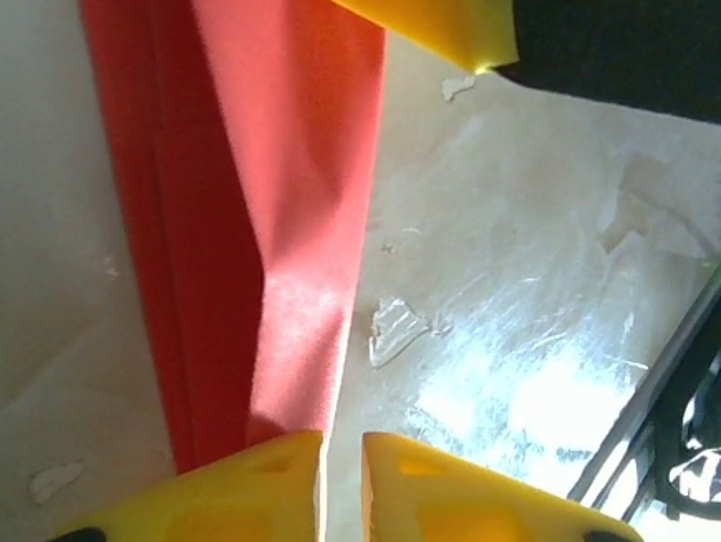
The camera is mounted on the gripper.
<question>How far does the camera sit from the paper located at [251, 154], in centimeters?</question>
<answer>approximately 8.5 cm</answer>
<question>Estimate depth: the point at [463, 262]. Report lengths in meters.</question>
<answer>approximately 0.137 m</answer>
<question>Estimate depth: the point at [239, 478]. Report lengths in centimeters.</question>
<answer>approximately 7.7 cm</answer>
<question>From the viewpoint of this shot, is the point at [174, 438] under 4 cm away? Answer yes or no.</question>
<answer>no</answer>
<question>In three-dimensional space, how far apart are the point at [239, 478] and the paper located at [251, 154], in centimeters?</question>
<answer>approximately 4.0 cm</answer>
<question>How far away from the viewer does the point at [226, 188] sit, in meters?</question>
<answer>approximately 0.084 m</answer>
